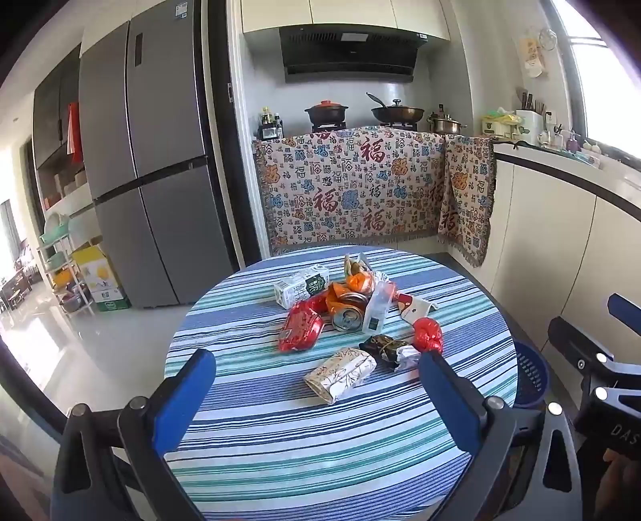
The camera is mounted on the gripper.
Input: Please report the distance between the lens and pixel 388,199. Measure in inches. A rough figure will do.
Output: 44 inches.
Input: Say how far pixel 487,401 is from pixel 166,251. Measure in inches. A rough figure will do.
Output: 54 inches.
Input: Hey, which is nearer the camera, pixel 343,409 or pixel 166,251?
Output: Pixel 343,409.
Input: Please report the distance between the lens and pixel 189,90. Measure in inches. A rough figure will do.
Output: 30 inches.
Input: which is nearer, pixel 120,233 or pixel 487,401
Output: Pixel 487,401.
